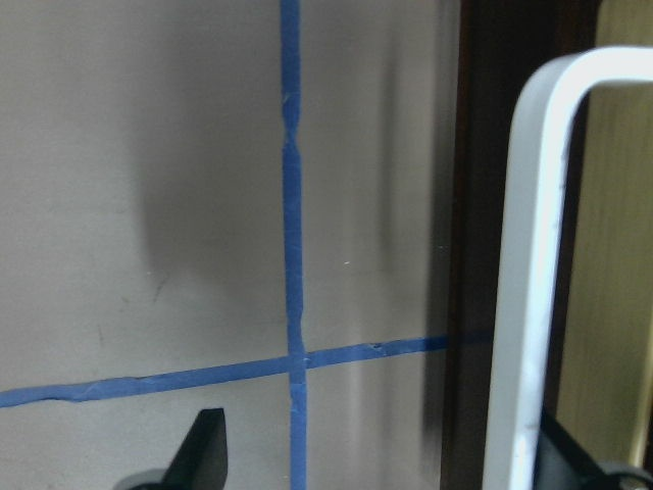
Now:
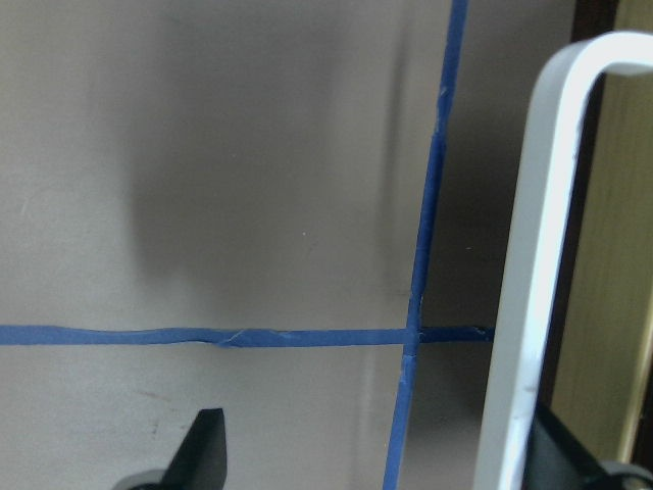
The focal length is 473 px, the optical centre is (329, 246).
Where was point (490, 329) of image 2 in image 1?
[387, 344]
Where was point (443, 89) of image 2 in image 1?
[286, 95]
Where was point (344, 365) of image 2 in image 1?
[223, 403]
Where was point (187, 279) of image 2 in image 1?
[21, 337]
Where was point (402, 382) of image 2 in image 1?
[294, 411]
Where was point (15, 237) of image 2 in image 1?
out of view
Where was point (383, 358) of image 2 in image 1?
[267, 390]
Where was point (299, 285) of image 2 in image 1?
[154, 327]
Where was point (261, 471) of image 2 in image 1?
out of view
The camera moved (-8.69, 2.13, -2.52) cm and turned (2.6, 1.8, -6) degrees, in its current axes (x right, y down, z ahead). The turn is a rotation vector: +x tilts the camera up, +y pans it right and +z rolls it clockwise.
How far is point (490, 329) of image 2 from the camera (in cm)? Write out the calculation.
Same point in image 1: (387, 344)
Lens distortion: small
Corrected for the turn = (387, 344) rotated by (-2.6, -1.8, 6) degrees = (361, 371)
Shift in x = 361 - 490 = -129 px
Pixels from centre = 361 - 329 = 32 px
Depth = (focal length * move right - pixels from centre * move ahead) / shift = (473 * (-8.69) - 32 * (-2.52)) / (-129) = (-4110.37 - (-80.64)) / (-129) = -4029.73 / (-129) = 31.2 cm
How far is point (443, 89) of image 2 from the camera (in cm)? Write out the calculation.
Same point in image 1: (286, 95)
Lens distortion: small
Corrected for the turn = (286, 95) rotated by (-2.6, -1.8, 6) degrees = (286, 114)
Shift in x = 286 - 443 = -157 px
Pixels from centre = 286 - 329 = -43 px
Depth = (focal length * move right - pixels from centre * move ahead) / shift = (473 * (-8.69) - (-43) * (-2.52)) / (-157) = (-4110.37 - 108.36) / (-157) = -4218.73 / (-157) = 26.9 cm
